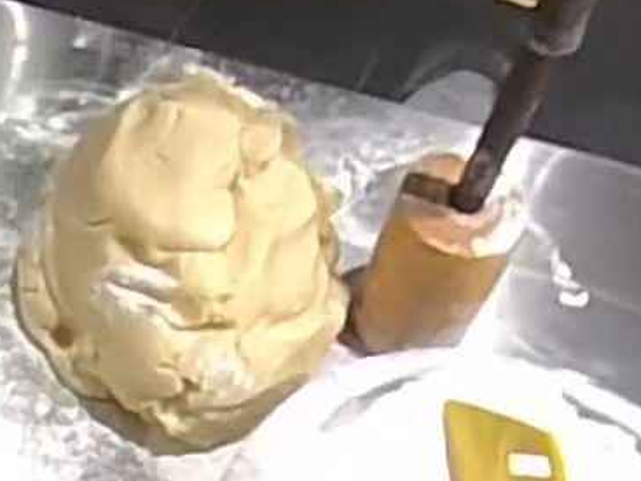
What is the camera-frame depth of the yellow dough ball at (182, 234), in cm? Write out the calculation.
Edge pixels: (259, 95), (86, 398)
Actual size parallel to the image plane ≈ 19.5 cm
Size in pixels = √((259 − 86)² + (398 − 95)²) = 349 px
Focal length ≈ 1220 px
Depth = focal length × actual size / size in pixels = 1220 × 19.5 / 349 = 68.2 cm
